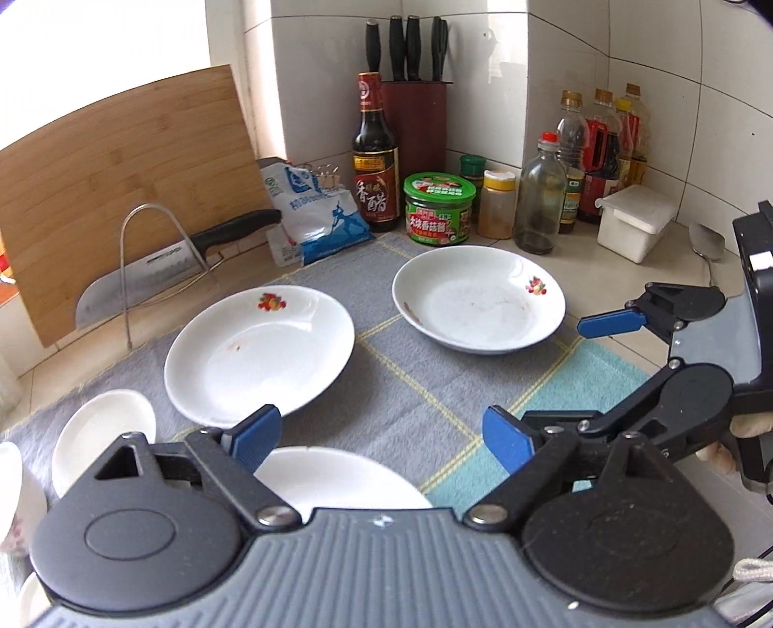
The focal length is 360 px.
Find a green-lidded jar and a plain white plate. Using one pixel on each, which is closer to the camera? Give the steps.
Green-lidded jar: pixel (438, 201), depth ≈ 45.5 cm
Plain white plate: pixel (275, 345), depth ≈ 35.5 cm
Depths: 35.5 < 45.5
Closer to the camera: plain white plate
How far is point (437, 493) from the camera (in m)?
0.246
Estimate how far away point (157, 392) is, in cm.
31.5
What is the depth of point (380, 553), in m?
0.051
